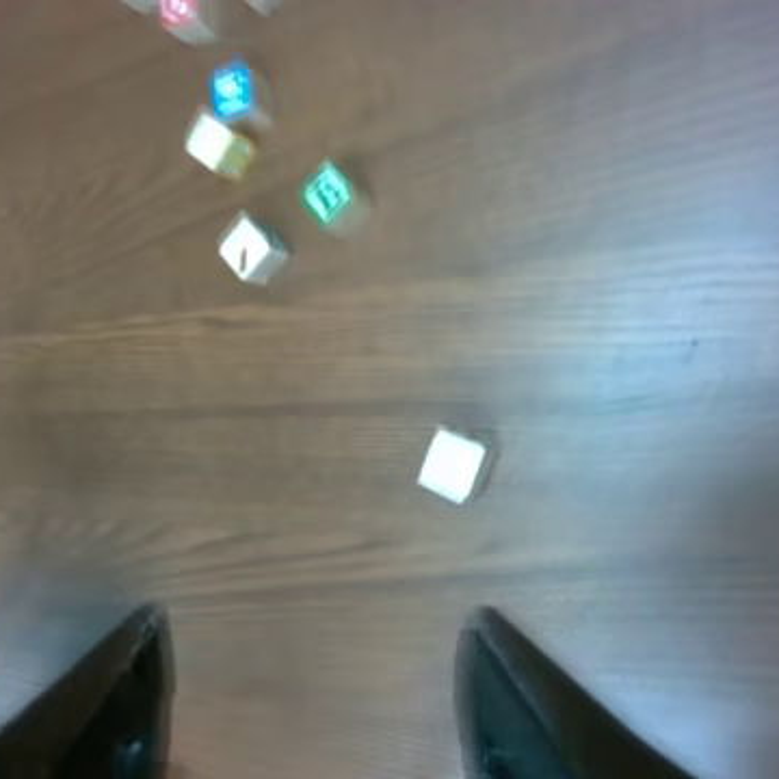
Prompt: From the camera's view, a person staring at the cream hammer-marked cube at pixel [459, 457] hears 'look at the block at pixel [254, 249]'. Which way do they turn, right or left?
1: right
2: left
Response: 2

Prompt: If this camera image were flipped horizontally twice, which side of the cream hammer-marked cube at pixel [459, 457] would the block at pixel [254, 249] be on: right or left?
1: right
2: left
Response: 2

